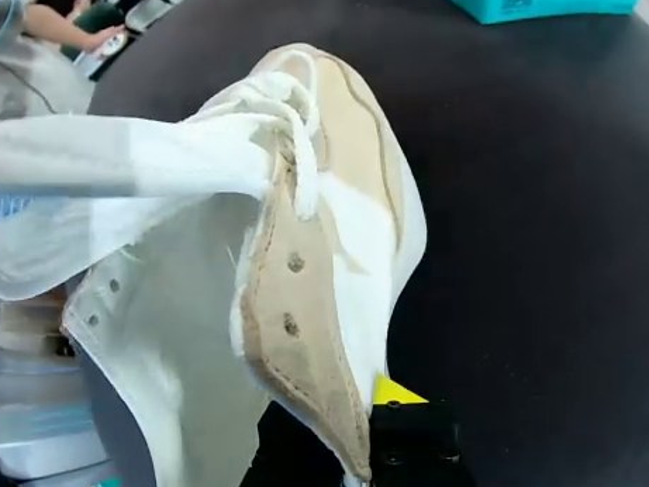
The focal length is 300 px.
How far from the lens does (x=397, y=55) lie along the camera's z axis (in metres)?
0.22

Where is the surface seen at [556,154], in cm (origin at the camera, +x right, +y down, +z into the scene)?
(16.2, -6.8, 15.6)

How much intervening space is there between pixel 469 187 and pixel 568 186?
2.95 inches

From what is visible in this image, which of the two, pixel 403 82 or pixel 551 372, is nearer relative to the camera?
pixel 551 372

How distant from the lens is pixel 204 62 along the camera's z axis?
12.48 inches

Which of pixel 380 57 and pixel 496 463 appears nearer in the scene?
pixel 496 463

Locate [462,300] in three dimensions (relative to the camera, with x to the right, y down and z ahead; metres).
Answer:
(0.082, 0.034, 0.162)

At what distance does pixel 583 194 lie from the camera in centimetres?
14.4

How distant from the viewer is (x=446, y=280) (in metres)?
0.17

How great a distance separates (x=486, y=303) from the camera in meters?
0.16

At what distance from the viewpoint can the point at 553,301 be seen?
0.460 ft

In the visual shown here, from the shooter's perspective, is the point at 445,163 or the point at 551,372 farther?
the point at 445,163

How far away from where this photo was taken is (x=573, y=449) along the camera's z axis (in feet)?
0.35

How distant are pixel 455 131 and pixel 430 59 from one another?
0.08 meters

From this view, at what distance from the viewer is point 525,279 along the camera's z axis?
0.15 meters

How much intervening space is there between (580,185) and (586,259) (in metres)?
0.05

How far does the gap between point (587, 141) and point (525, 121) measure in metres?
0.06
